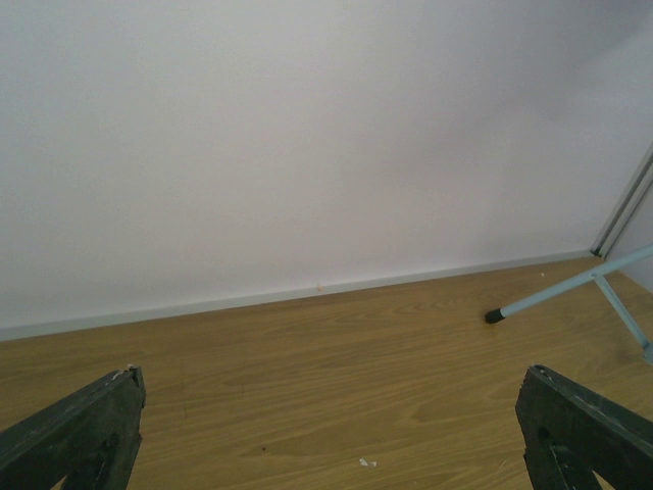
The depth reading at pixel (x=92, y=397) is 3.0 inches.
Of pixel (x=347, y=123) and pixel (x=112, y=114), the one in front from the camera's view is pixel (x=112, y=114).
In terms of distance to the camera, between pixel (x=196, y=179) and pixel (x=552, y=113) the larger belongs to pixel (x=552, y=113).
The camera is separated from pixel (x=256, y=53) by 16.9 inches.
